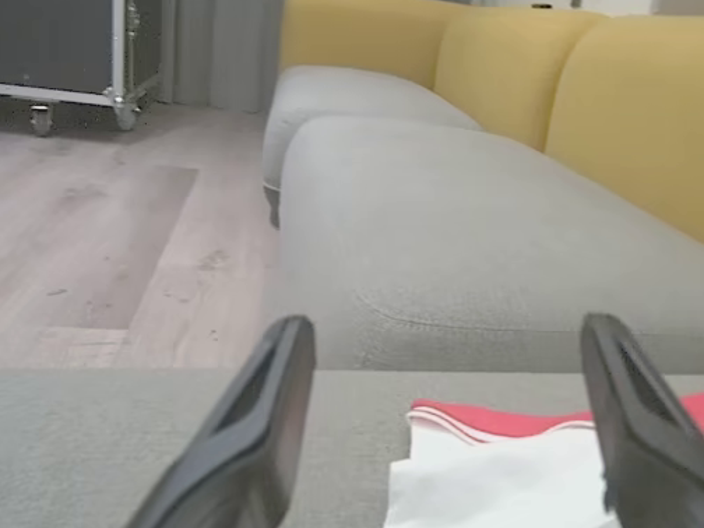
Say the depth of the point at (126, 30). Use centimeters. The distance from the camera to the point at (126, 30) is 241.4 cm.
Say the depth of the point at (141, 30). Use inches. From the viewpoint of this photo, the point at (141, 30) is 105.3 in away.
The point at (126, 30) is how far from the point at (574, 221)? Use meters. Taking depth into account, the point at (574, 221) and the point at (126, 30) are 2.019 m apart.
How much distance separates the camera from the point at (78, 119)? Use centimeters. The point at (78, 119) is at a depth of 276.7 cm.
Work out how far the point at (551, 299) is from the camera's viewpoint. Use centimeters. The camera is separated from the point at (551, 299) by 63.2 cm.
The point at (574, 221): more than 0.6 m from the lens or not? yes
